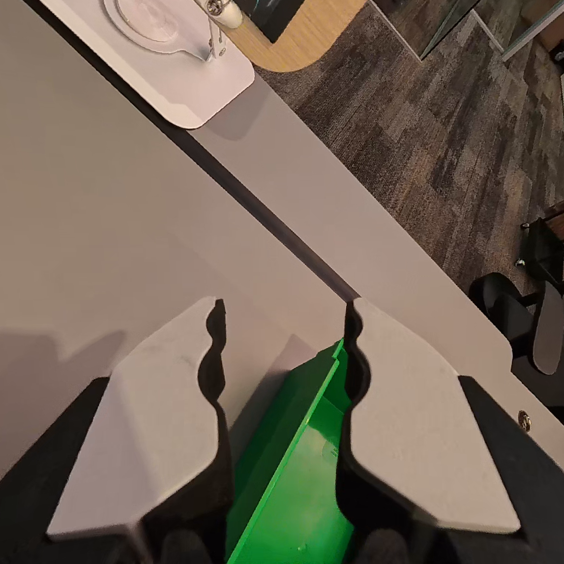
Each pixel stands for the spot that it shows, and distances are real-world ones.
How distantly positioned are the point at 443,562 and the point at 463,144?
8.892ft

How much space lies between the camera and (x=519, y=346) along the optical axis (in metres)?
0.908

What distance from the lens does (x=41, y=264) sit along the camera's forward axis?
0.315 metres

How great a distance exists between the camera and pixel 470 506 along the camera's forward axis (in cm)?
6.0

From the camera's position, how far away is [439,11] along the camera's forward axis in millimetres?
2937

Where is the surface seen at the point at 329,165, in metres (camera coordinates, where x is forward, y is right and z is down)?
(0.543, 0.065, -0.148)

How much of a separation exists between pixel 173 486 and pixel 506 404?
2.249 feet

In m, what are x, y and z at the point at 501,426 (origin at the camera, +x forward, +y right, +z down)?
(0.076, 0.045, 0.030)

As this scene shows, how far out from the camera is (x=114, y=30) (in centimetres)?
43.3

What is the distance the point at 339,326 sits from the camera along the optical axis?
45.0cm

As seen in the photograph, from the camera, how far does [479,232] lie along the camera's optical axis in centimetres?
215.3

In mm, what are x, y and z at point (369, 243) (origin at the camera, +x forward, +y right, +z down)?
(529, 118, -46)

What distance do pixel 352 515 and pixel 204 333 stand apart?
59 mm

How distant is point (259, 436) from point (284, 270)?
0.593ft

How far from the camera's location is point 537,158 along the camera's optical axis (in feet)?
9.760

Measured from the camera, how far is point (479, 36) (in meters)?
3.204
